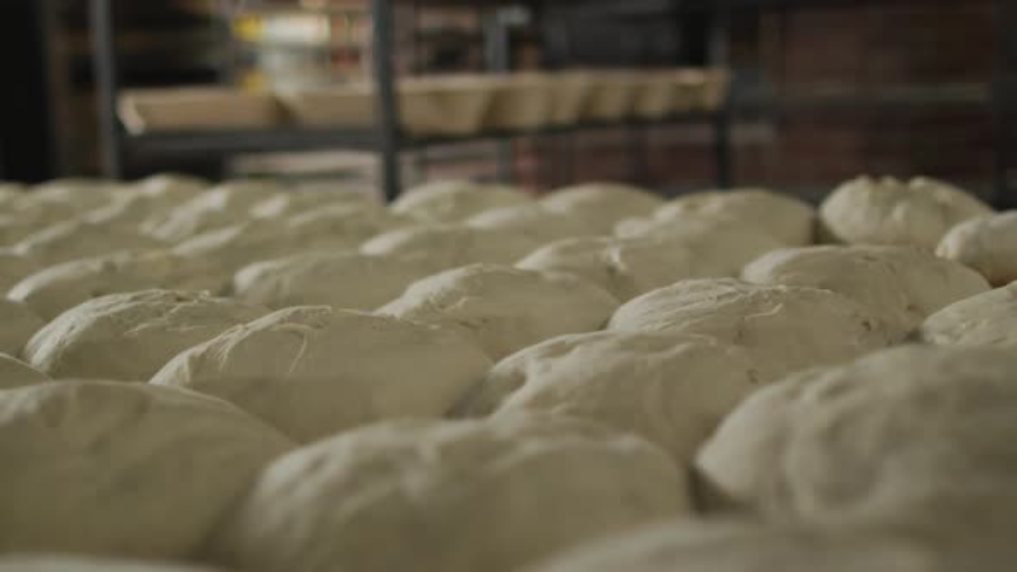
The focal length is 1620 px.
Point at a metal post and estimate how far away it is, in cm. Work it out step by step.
Position in the image: (726, 107)
Edge pixels: (719, 11), (724, 186)
Span in the image = sqrt((724 - 719)**2 + (186 - 11)**2) = 175 px
Actual span ~ 38.0 cm
Distance = focal length * actual span / span in the image = 1620 * 38.0 / 175 = 351.8 cm
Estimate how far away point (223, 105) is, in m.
2.630
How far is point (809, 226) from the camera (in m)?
1.849
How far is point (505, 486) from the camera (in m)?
1.206
